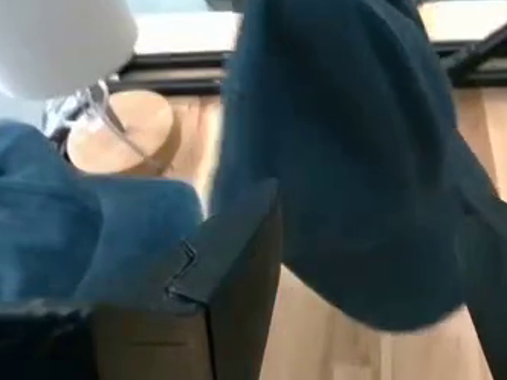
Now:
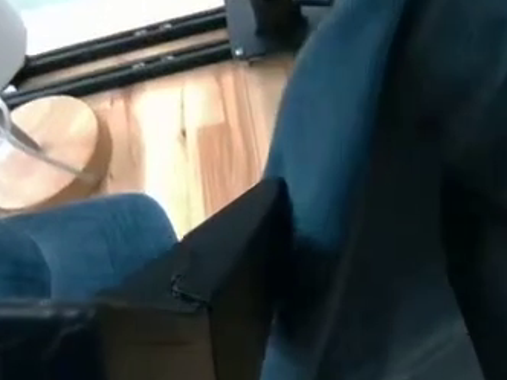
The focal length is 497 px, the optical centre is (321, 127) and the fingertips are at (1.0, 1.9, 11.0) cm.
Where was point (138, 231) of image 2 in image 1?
[177, 210]
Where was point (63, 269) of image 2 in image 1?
[114, 222]
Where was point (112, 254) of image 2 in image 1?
[152, 221]
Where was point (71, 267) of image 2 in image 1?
[119, 222]
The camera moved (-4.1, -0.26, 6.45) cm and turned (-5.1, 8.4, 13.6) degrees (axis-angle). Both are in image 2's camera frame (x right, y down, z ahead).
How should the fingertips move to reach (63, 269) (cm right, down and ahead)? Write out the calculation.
Match in image 1: (114, 222)
Lens distortion: small
Corrected for the turn = (114, 222) rotated by (5.1, -8.4, -13.6) degrees = (53, 239)
Parallax in y = 239 - 269 = -30 px
Pixels from centre = 239 - 127 = 112 px
Depth = (focal length × move down - pixels from centre × move ahead) / parallax = (497 × (-0.26) - 112 × 6.45) / (-30) = (-129.22 - 722.4) / (-30) = -851.62 / (-30) = 28.4 cm
Right of the camera ≈ -14.9 cm
Down from the camera ≈ 8.2 cm
Offset = (right, down, depth) - fingertips = (-14.9, 8.2, 28.4) - (1.0, 1.9, 11.0) = (-15.9, 6.3, 17.4) cm
Between the fingers? no
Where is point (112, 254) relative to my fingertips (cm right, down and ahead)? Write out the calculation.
Match in image 1: (152, 221)
Lens distortion: small
Corrected for the turn = (152, 221) rotated by (5.1, -8.4, -13.6) degrees = (94, 228)
Parallax in y = 228 - 254 = -26 px
Pixels from centre = 228 - 127 = 101 px
Depth = (focal length × move down - pixels from centre × move ahead) / parallax = (497 × (-0.26) - 101 × 6.45) / (-26) = (-129.22 - 651.45) / (-26) = -780.67 / (-26) = 30.0 cm
Right of the camera = (x - centre x) × depth / focal length = (112 - 321) × 30.0 / 497 = -12.6 cm
Down from the camera = (y - centre y) × depth / focal length = (254 - 127) × 30.0 / 497 = 7.7 cm
Offset = (right, down, depth) - fingertips = (-12.6, 7.7, 30.0) - (1.0, 1.9, 11.0) = (-13.6, 5.8, 19.0) cm
Between the fingers? no
